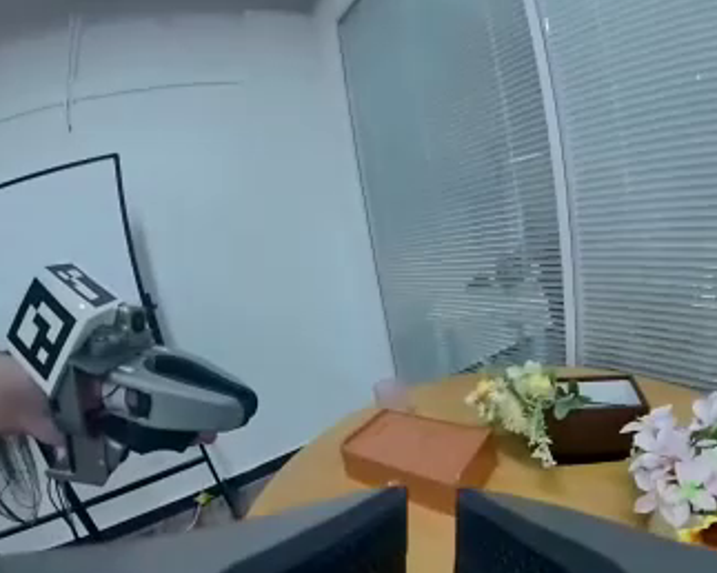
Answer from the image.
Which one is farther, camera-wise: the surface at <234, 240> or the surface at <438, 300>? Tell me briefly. Looks like the surface at <234, 240>.
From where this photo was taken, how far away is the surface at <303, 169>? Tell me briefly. Roughly 1.83 metres.
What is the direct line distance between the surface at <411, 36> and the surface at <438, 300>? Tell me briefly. Straight line: 1.09 metres.
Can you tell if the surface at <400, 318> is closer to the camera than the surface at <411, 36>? No
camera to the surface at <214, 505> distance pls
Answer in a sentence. It's about 1.59 metres away.
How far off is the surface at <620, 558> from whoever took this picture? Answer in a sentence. I'd estimate 0.04 metres.
